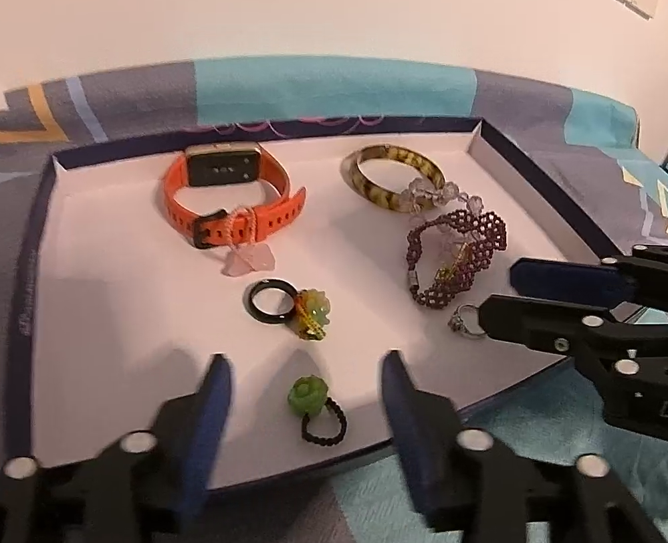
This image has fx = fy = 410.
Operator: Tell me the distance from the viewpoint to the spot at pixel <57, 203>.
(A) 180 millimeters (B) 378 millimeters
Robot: (A) 180 millimeters
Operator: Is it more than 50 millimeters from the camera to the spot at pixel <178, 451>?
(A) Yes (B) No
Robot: (A) Yes
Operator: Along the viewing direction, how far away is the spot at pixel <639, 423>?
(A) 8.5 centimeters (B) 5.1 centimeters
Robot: (A) 8.5 centimeters
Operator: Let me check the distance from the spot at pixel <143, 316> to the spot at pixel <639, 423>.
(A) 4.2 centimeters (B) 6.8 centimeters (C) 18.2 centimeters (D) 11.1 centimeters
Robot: (C) 18.2 centimeters
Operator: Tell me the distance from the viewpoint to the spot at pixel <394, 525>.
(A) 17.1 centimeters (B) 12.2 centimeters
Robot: (B) 12.2 centimeters
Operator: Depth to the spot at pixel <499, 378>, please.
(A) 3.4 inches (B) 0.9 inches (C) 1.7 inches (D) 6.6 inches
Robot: (D) 6.6 inches
